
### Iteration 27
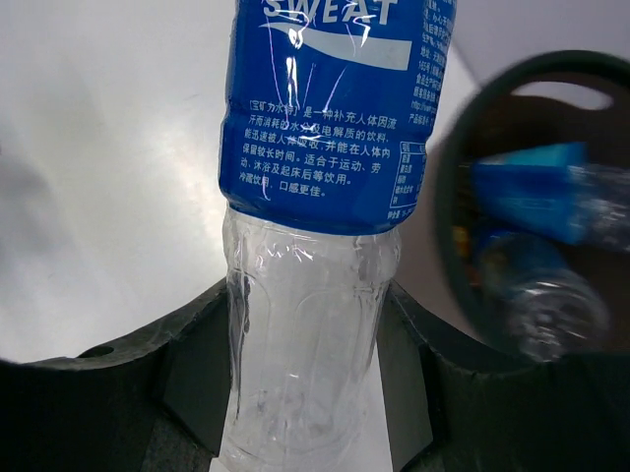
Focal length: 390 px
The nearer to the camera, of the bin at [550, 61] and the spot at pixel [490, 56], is the bin at [550, 61].

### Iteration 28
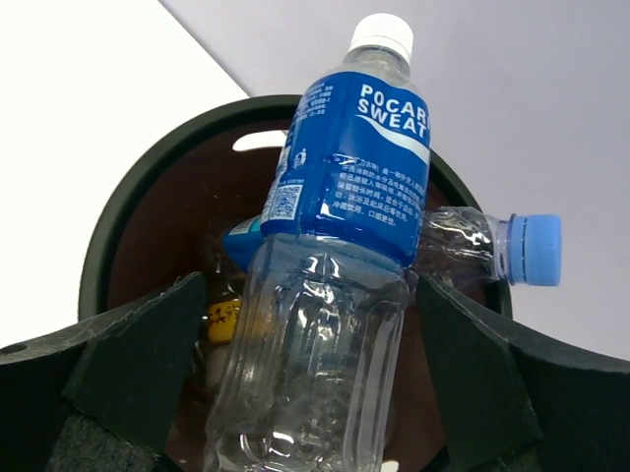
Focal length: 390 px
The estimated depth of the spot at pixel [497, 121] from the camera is 27.7 centimetres.
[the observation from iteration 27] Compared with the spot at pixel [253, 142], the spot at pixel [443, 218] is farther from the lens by 10.6 centimetres.
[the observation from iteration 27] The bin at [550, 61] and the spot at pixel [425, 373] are 22.1 centimetres apart.
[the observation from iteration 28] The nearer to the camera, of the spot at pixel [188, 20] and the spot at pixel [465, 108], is the spot at pixel [465, 108].
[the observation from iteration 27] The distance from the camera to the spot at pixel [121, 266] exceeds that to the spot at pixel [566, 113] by 13.4 centimetres.
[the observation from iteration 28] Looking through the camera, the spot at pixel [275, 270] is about 13.8 centimetres away.
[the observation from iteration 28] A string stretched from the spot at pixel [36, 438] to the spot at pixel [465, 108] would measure 30.0 centimetres.
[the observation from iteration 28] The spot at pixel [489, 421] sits 8.3 centimetres from the camera.
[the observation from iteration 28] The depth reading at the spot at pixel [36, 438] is 6.6 centimetres.
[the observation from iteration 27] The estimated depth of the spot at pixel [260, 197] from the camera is 9.9 centimetres.
